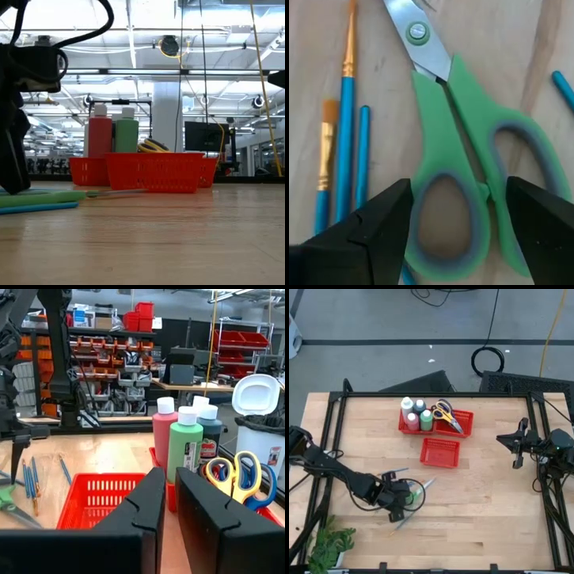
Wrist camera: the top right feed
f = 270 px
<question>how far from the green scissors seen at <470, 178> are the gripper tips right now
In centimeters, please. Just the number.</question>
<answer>0.7</answer>
